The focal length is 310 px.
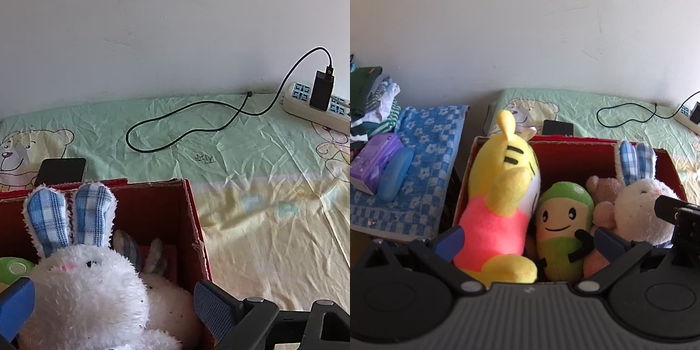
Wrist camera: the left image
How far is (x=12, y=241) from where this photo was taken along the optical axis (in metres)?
0.29

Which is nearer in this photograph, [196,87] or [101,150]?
[101,150]

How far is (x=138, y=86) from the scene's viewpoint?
0.62 metres

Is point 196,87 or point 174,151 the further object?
point 196,87

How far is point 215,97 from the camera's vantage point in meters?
0.65

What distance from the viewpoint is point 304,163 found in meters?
0.51

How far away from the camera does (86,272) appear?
0.16 meters

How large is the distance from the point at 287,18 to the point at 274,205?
1.287 ft

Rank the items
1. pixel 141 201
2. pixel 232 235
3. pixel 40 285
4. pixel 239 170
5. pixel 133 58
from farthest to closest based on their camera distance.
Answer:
1. pixel 133 58
2. pixel 239 170
3. pixel 232 235
4. pixel 141 201
5. pixel 40 285

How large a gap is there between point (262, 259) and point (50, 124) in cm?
44.7

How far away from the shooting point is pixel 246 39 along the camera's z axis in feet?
1.94

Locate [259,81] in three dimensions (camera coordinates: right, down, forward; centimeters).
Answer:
(18.9, -20.3, 65.9)

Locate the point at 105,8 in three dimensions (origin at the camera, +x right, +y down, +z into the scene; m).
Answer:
(-0.109, -0.299, 0.503)

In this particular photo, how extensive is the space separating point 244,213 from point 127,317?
0.29 metres

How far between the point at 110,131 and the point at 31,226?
0.38 meters

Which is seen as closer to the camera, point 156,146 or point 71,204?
point 71,204

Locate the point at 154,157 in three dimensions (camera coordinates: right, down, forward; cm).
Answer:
(-3.2, -2.7, 50.6)

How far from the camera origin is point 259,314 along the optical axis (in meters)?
0.08

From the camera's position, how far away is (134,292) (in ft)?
0.55

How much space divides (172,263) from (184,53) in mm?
432

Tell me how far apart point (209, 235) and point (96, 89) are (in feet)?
1.26

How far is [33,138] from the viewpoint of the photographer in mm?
541

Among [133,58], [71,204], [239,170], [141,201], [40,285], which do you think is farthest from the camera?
[133,58]
